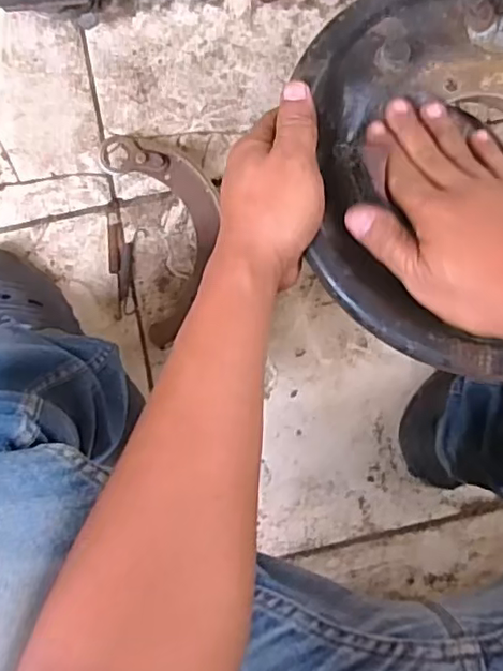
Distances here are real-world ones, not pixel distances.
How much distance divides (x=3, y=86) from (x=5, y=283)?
0.239m

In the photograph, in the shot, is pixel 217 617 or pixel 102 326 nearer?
pixel 217 617

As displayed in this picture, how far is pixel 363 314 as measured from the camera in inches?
15.14

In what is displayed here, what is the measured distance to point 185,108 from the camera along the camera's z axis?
71.3 centimetres

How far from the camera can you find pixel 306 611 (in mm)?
376

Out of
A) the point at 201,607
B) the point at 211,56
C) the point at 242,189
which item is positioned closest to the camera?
the point at 201,607

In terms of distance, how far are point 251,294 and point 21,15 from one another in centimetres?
57.2

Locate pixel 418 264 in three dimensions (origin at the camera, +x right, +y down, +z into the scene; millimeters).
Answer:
(92, -40, 353)

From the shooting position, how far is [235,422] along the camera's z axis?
1.071ft

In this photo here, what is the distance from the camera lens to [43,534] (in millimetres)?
308

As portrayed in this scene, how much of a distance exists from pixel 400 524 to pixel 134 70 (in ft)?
1.887

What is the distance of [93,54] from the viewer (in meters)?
0.717

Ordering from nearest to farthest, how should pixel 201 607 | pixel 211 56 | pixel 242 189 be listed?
1. pixel 201 607
2. pixel 242 189
3. pixel 211 56

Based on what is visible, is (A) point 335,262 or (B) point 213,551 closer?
(B) point 213,551

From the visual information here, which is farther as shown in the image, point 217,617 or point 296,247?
point 296,247

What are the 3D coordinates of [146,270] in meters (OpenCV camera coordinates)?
(-0.116, -0.075, 0.723)

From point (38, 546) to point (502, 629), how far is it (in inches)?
9.83

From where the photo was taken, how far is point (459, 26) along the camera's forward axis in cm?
40.9

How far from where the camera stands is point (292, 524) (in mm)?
720

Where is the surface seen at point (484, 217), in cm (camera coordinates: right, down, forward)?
(12.4, -6.4, 33.8)

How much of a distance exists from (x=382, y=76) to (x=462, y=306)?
0.559 feet

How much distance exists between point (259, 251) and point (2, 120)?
508 mm

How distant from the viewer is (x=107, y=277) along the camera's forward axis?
2.371ft
